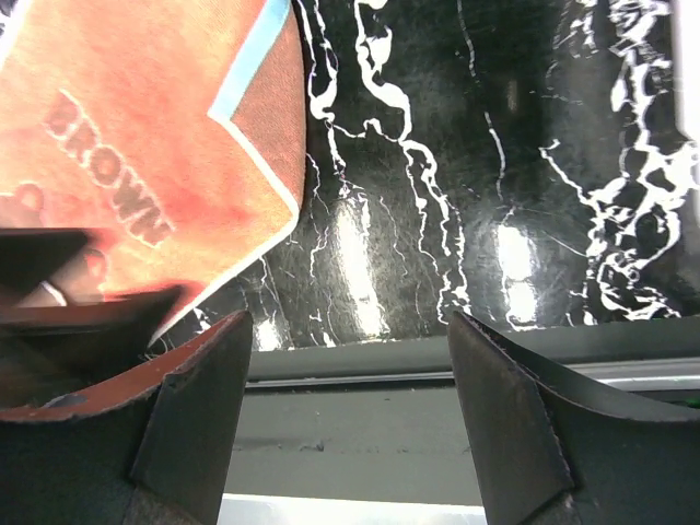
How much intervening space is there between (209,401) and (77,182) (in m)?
0.34

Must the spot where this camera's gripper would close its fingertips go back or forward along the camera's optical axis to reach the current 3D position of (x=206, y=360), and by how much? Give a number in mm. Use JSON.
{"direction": "back", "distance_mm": 45}

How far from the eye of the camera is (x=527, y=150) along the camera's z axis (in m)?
0.26

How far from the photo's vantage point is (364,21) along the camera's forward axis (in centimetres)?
25.6

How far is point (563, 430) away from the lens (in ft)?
0.23

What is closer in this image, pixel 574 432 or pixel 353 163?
pixel 574 432

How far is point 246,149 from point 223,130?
2.1 cm

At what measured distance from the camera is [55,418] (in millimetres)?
60

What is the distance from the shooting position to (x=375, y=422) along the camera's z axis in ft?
1.18

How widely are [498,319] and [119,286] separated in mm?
326

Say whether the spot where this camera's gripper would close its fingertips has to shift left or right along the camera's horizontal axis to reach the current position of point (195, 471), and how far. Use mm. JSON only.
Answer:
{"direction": "left", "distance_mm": 35}

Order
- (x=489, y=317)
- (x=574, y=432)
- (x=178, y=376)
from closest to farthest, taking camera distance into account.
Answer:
(x=574, y=432)
(x=178, y=376)
(x=489, y=317)

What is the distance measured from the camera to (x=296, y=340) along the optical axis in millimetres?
355

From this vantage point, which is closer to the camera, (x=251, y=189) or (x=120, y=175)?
(x=251, y=189)

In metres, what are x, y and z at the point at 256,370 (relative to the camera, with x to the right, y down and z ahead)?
(-0.088, 0.093, 0.386)

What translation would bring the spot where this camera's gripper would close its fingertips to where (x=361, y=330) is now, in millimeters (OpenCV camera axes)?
(7, 30, 185)

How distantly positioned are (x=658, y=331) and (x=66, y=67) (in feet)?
1.51

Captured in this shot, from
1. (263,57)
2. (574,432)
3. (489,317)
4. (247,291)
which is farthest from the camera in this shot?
(247,291)

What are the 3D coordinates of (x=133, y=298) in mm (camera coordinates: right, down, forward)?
(-102, 14, 197)

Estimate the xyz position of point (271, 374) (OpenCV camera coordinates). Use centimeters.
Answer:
(-7.4, 9.6, 38.3)

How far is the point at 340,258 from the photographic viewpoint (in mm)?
317

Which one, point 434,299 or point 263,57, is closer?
point 263,57

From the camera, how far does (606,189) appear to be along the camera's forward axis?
0.25 m

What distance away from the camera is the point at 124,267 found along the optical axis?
1.236 ft

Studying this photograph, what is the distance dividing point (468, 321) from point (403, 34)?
7.73 inches

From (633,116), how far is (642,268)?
3.61 inches

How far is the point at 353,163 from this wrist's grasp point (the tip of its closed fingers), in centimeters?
16.6
